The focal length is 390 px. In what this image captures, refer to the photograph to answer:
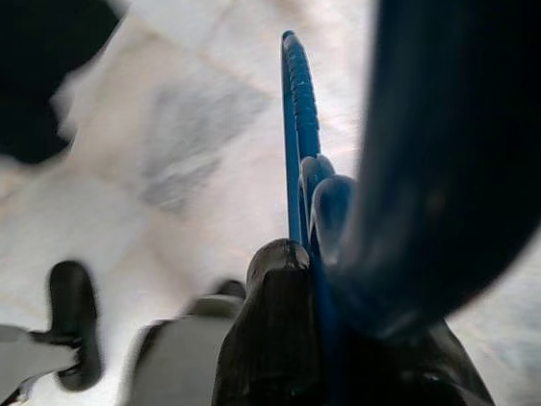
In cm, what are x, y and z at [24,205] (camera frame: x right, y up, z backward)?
(-38.6, -0.4, -59.5)

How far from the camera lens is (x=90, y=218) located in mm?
604

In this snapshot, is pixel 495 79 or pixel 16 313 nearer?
pixel 495 79

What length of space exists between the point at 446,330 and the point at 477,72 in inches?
1.84

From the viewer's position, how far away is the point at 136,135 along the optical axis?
62.1cm

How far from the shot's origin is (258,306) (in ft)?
0.22

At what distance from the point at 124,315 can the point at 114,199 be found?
18.4 centimetres

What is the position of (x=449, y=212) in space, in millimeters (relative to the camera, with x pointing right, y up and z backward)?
(32, -2, -71)

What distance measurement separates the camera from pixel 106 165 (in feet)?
2.01

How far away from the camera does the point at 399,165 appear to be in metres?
0.07

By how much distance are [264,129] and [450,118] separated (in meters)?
0.59

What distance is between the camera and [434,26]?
6.4 centimetres

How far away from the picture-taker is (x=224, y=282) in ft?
2.07

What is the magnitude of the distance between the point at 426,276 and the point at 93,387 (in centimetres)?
68.6

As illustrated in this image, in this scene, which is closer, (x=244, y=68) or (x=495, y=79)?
(x=495, y=79)

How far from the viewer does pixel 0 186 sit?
1.943ft
